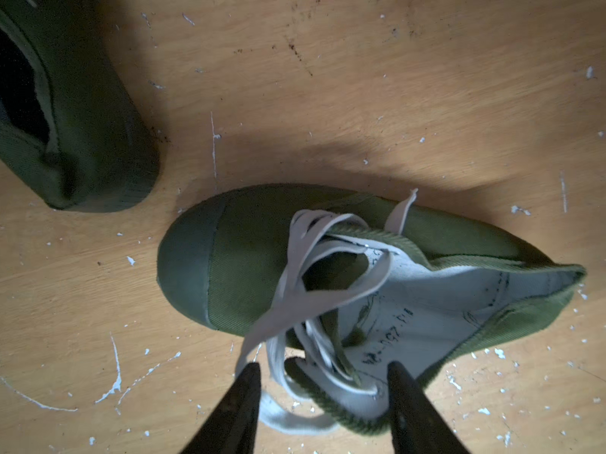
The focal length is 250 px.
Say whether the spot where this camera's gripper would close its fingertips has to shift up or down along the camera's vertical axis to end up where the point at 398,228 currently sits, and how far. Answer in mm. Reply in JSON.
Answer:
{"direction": "up", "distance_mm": 50}

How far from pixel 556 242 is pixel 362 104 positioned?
18.9 centimetres

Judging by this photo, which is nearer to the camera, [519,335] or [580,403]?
[519,335]

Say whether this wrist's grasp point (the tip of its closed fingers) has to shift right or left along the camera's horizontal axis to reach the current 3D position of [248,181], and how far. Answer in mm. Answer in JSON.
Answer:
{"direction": "left", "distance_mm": 46}

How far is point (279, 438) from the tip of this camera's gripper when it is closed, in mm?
172

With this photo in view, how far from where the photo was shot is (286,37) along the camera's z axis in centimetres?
18.7

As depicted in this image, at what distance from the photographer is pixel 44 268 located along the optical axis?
0.208 meters

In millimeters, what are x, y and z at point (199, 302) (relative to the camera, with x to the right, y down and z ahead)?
(-64, 44, 163)

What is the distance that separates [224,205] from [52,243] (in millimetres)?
151

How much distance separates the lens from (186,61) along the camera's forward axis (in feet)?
0.625

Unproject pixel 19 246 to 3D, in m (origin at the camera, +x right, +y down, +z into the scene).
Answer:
(-0.215, 0.014, 0.206)

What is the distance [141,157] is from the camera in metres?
0.180

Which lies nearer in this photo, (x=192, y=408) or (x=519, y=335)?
(x=519, y=335)

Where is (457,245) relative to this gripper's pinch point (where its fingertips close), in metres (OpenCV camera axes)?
(0.089, -0.040, 0.055)

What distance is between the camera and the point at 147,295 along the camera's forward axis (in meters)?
0.208

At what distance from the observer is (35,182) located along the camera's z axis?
0.144 meters

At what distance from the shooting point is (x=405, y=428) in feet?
0.207

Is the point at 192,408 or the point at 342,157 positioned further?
the point at 192,408

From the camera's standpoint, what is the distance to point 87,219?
0.203m

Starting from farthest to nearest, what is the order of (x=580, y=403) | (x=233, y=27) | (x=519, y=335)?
(x=580, y=403) → (x=233, y=27) → (x=519, y=335)

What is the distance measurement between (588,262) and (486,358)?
0.112 metres

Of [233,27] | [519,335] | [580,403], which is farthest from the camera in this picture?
[580,403]

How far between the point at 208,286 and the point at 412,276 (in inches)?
5.30

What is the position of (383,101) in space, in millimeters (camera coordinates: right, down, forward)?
(61, -89, 189)

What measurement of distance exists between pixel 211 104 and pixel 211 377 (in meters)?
0.203

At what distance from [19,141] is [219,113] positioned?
10.6cm

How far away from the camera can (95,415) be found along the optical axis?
21.9 centimetres
